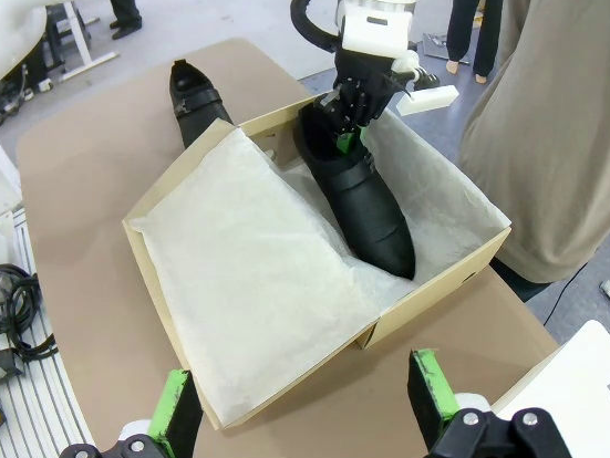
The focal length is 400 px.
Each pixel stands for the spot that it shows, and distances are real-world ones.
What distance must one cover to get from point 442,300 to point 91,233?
1.868 feet

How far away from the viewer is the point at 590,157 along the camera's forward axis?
384mm

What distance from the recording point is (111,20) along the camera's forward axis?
271.5 centimetres

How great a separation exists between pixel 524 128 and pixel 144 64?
2365mm

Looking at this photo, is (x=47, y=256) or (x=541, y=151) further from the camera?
(x=47, y=256)

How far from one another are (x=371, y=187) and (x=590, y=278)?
1.175m

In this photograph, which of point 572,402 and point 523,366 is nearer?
point 572,402

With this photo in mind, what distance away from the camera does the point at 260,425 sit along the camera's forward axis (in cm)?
43.7

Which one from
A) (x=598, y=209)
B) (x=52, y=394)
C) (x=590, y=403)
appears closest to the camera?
(x=590, y=403)

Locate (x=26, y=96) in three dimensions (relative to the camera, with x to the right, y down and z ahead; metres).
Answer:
(-1.934, -0.937, 2.237)

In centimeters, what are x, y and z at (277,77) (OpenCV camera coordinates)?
(-5.5, -30.8, 78.3)

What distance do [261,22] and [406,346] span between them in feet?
7.880

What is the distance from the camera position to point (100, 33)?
2.612m

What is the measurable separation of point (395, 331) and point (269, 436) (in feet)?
0.650

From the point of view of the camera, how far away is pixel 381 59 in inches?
14.82

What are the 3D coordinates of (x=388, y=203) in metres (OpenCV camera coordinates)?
(0.102, -0.032, 0.490)

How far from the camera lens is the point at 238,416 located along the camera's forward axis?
0.434 m

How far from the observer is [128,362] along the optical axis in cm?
49.9

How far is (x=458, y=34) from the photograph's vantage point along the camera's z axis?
186.1 centimetres

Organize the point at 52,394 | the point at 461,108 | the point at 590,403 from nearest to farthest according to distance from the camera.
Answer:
the point at 590,403
the point at 52,394
the point at 461,108

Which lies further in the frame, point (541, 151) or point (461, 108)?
point (461, 108)

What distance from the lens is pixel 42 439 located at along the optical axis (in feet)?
1.782

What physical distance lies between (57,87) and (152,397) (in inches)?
104.08
